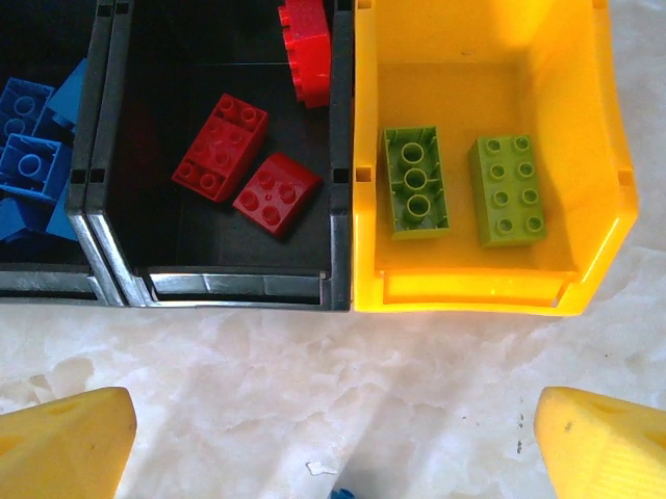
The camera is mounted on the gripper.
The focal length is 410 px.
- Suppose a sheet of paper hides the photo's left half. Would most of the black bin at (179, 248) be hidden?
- Yes
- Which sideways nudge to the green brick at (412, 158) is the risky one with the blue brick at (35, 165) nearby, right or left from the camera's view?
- Left
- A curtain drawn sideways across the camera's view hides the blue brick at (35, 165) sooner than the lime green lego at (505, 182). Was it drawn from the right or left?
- Left
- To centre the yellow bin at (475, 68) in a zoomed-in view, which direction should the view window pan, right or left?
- Right
